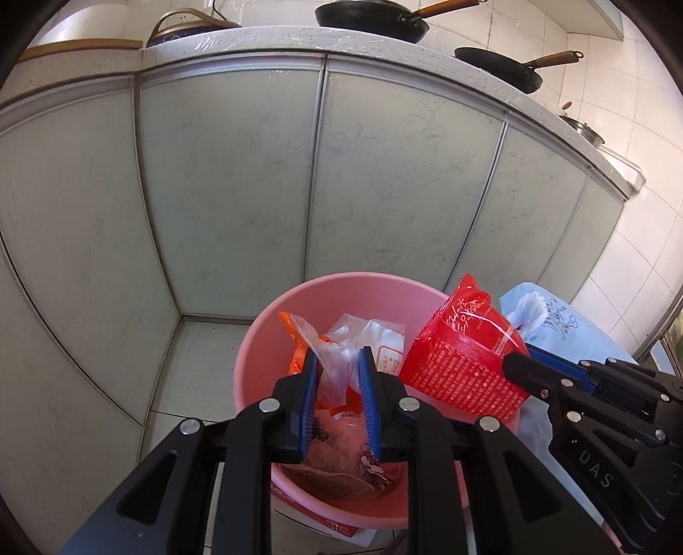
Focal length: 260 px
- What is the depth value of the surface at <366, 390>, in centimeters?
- 9.2 cm, roughly.
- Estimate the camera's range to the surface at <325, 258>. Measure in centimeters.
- Maybe 61.4 cm.
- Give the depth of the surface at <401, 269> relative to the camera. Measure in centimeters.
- 65.7 cm.
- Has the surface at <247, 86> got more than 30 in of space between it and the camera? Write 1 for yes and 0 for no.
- 0
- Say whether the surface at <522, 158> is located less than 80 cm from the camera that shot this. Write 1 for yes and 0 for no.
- 1
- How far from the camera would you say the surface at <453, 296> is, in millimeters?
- Looks like 167 mm.
